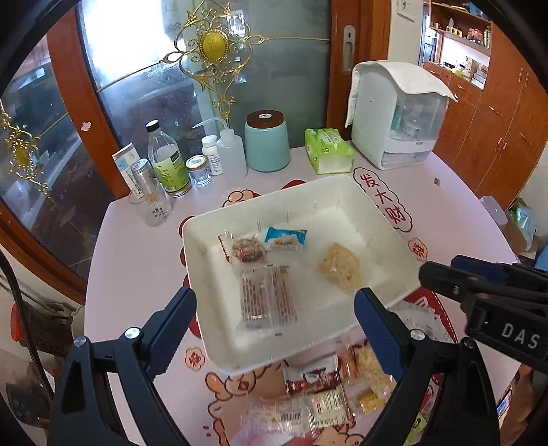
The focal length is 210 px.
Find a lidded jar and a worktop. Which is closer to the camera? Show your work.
Lidded jar: at (267, 140), depth ≈ 44.8 cm
Worktop: at (136, 260), depth ≈ 39.1 cm
Compare the depths: 39.1 < 44.8
Closer to the camera: worktop
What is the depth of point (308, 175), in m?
0.510
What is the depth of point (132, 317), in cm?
31.6
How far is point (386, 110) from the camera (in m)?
0.371
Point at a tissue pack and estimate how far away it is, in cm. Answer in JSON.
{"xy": [328, 154], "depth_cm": 46.6}
